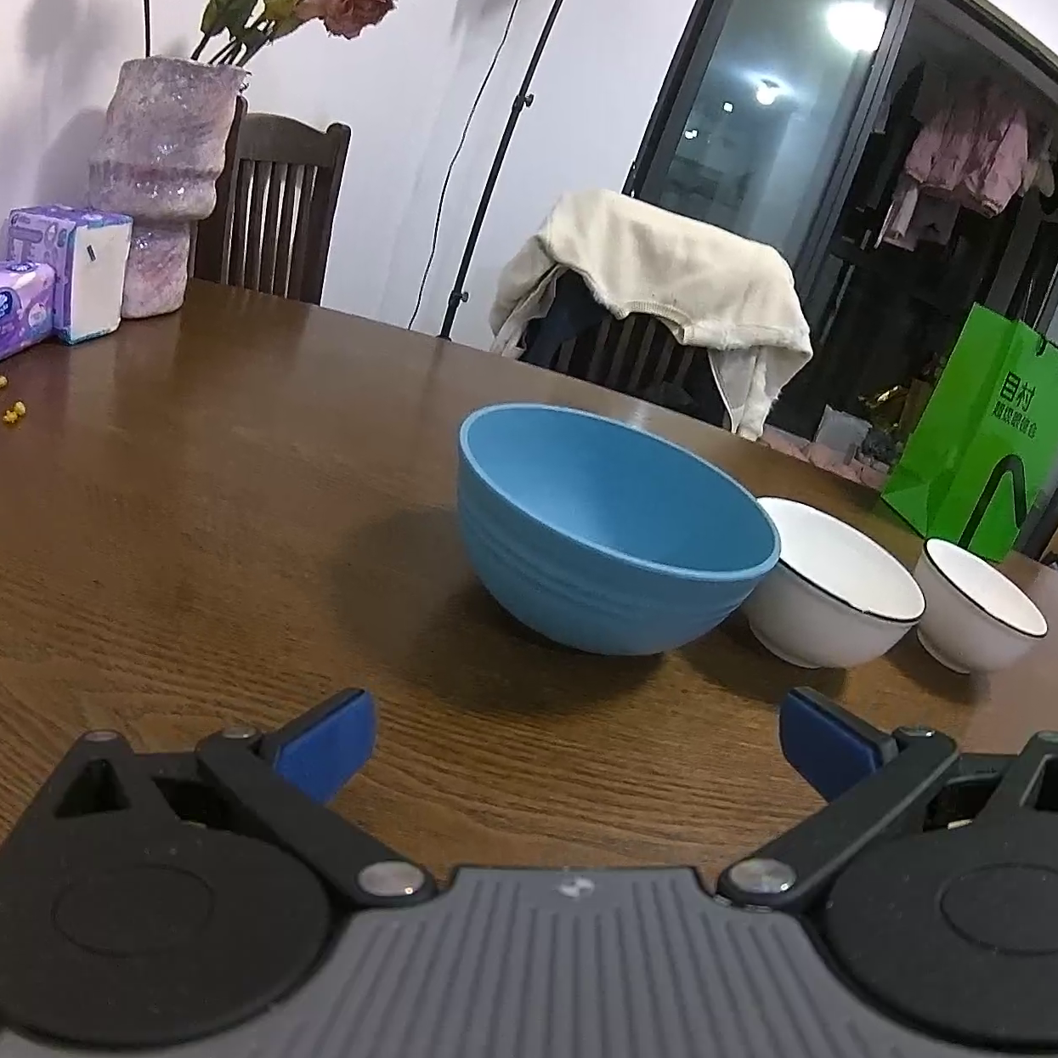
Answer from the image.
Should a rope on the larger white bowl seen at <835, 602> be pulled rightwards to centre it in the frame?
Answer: No.
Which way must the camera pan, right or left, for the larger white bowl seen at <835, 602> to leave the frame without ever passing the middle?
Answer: Left.
